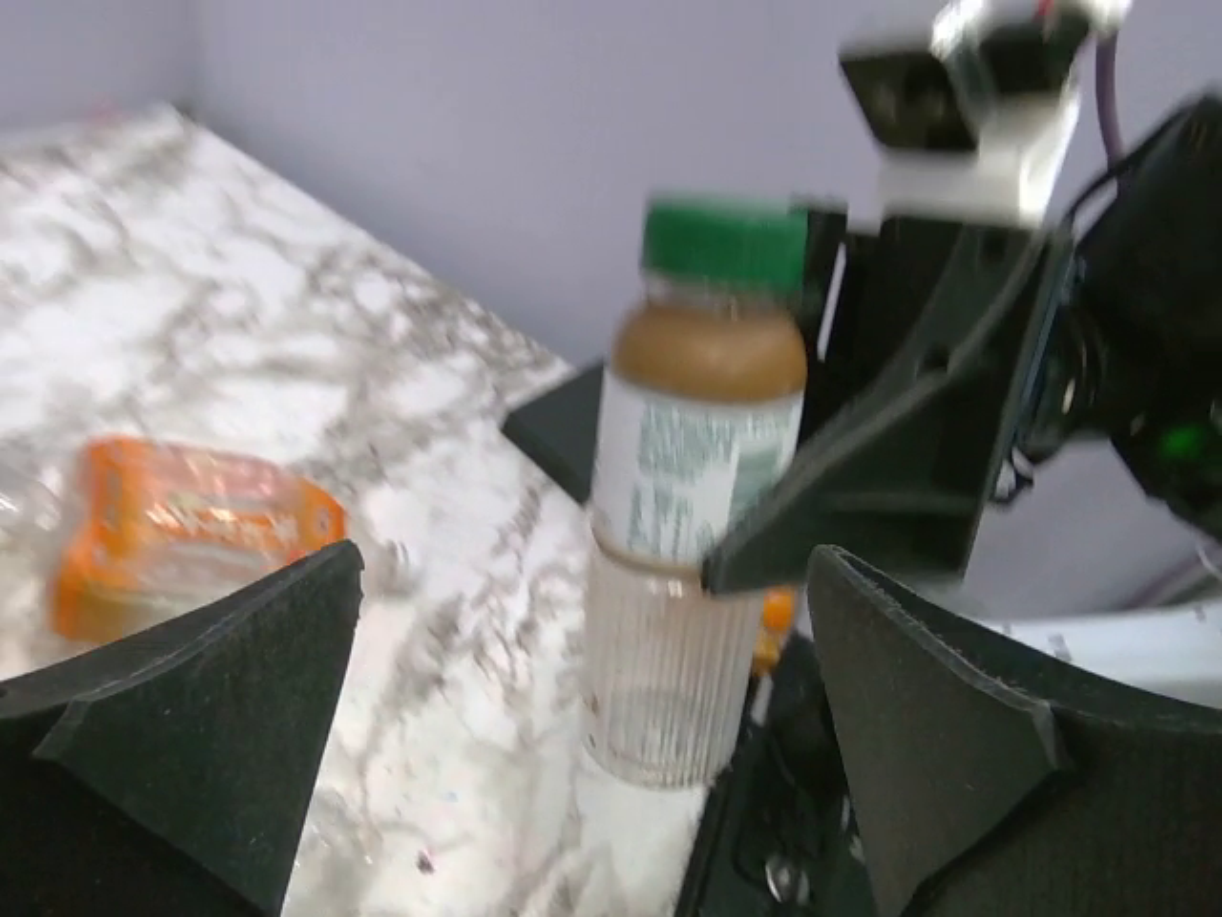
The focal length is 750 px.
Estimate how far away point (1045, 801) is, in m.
0.067
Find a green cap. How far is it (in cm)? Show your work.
Pixel: (732, 243)
Opposite edges: (645, 237), (804, 251)
Size in pixels = √((804 − 645)² + (251 − 237)²) = 160 px
Actual size ≈ 3.8 cm
Distance from the camera = focal length × actual size / size in pixels = 750 × 3.8 / 160 = 17.8 cm
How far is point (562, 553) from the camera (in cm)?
57.2
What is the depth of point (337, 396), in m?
0.576
